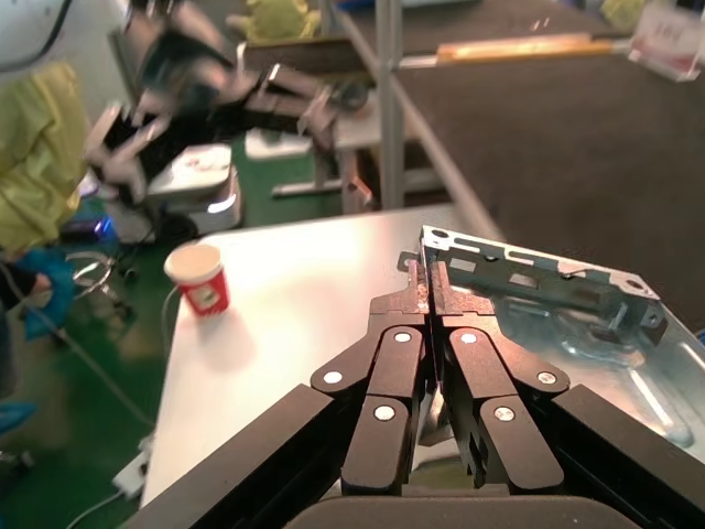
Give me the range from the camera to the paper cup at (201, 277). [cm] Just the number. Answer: 66.9
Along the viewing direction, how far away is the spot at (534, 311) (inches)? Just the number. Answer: 8.1
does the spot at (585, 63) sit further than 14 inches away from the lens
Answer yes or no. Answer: Yes.
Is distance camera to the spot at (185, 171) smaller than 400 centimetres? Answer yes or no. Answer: Yes.
